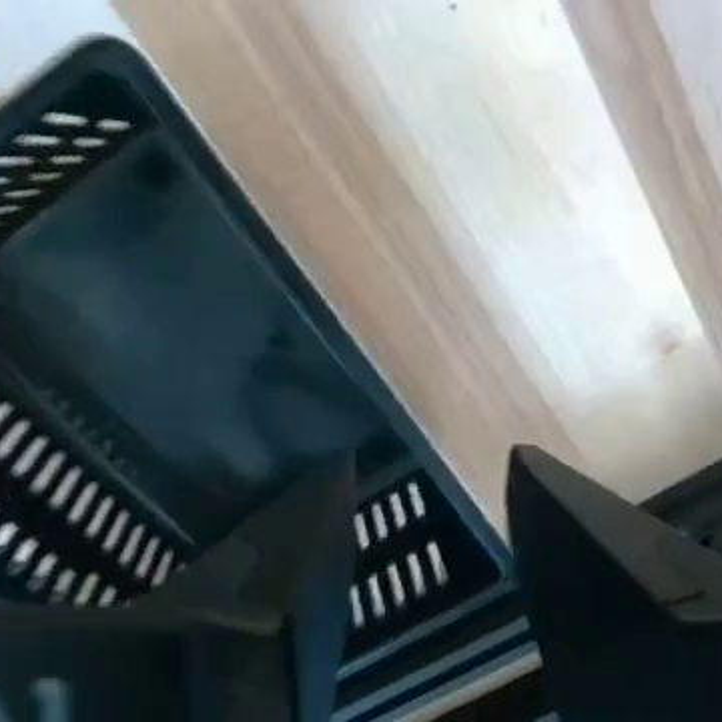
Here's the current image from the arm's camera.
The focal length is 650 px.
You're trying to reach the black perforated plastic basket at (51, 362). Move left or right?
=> Left
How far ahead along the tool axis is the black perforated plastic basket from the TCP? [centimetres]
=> 8.5 cm
